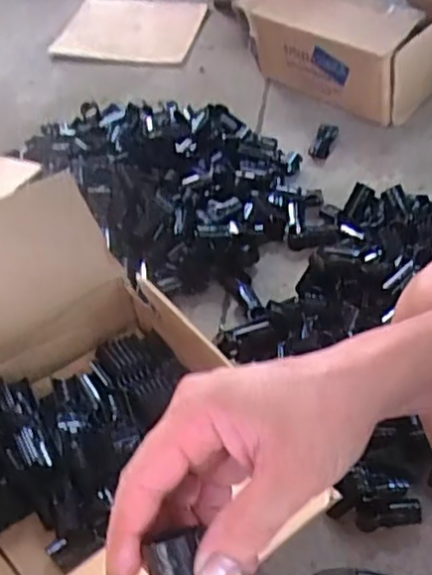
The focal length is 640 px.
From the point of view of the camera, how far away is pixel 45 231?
873 mm

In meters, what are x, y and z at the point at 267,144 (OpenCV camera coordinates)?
(0.104, -0.251, 1.273)

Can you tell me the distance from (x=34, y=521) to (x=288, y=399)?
57.7 cm

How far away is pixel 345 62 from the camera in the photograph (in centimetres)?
132.7

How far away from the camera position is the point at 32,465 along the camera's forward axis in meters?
0.77

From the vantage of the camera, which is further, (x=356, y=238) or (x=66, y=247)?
(x=356, y=238)

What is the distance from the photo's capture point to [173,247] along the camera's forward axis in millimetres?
1070

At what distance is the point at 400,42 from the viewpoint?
4.230ft

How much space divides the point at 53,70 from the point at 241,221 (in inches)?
35.37

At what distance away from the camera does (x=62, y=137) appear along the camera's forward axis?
4.260 ft

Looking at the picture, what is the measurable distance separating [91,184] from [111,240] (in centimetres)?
12.1

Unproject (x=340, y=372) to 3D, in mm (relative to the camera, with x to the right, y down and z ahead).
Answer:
(59, 40, 297)

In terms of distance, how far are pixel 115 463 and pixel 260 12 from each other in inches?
41.74

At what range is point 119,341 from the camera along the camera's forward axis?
89.0cm

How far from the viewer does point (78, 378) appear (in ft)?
2.82

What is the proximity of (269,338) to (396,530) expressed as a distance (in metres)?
0.34

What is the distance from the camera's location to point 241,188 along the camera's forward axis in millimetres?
1182

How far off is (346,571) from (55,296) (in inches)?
19.60

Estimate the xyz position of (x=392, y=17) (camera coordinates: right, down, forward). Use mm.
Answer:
(348, -501, 1331)
